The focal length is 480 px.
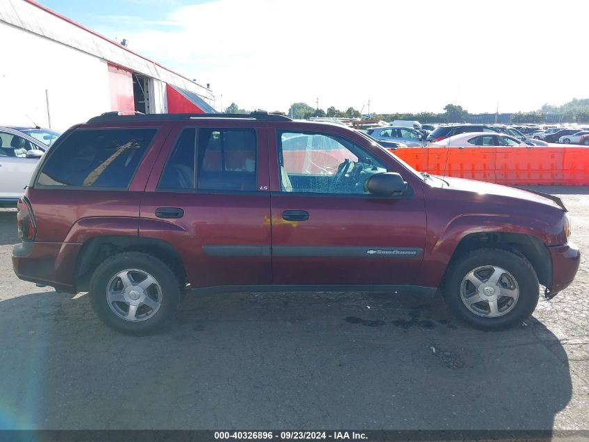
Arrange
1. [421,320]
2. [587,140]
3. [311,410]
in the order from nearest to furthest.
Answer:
[311,410] → [421,320] → [587,140]

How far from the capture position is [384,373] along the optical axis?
353cm

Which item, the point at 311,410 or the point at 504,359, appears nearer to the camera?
the point at 311,410

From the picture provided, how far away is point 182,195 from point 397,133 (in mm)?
17092

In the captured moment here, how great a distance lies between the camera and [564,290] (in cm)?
519

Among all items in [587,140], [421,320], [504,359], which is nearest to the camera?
[504,359]

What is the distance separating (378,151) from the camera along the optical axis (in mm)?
4145

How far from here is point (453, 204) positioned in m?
4.01

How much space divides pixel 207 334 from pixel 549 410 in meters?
2.66

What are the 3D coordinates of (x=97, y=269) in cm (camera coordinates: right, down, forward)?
(-167, 41, 406)

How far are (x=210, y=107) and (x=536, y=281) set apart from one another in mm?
30514

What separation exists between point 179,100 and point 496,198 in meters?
31.5

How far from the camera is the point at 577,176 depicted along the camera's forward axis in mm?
12693

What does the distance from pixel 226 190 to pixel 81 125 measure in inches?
56.8

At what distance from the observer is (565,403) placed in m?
3.16

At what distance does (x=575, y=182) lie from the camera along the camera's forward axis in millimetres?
12685

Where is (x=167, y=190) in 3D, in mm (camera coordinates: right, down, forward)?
(-1061, -258, 4003)

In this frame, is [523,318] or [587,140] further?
[587,140]

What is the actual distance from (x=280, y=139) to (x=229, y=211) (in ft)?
2.53

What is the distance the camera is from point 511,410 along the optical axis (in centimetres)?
309

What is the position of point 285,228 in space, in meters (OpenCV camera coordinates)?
(-0.07, 0.06, 3.95)

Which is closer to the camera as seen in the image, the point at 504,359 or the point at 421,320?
the point at 504,359

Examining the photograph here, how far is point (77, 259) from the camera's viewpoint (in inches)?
159
